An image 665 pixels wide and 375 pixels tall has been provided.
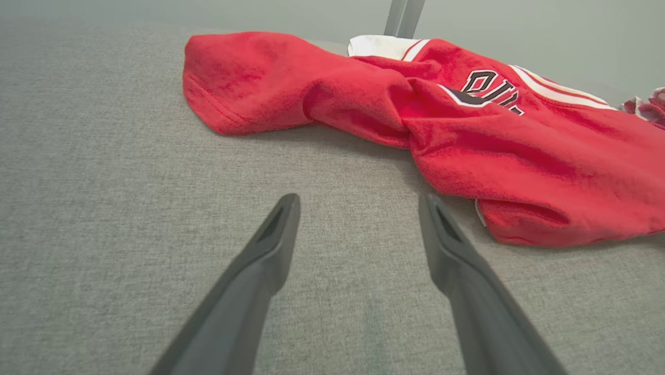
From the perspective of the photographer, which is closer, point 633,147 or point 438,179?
point 438,179

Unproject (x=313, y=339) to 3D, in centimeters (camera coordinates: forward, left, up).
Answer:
(13.2, 0.8, -6.8)

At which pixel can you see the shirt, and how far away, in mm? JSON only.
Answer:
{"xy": [507, 153], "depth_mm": 183}

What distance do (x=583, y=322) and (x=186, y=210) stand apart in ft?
0.754

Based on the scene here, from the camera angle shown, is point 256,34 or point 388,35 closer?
point 256,34

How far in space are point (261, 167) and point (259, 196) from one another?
24mm

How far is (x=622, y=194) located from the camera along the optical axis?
18.3 cm

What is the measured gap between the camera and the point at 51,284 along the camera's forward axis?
129 mm

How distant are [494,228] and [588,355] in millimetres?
82

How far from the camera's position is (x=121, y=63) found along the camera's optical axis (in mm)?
250

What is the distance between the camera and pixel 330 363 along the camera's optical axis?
12.8 cm

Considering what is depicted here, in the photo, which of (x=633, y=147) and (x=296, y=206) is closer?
(x=296, y=206)

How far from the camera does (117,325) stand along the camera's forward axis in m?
0.124

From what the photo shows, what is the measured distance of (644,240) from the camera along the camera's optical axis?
203 millimetres

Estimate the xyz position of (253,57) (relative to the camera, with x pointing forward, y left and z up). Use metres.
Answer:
(0.205, 0.054, 0.089)

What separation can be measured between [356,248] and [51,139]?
19.5 cm

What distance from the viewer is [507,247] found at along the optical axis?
0.586 feet

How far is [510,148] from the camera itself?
18.1cm
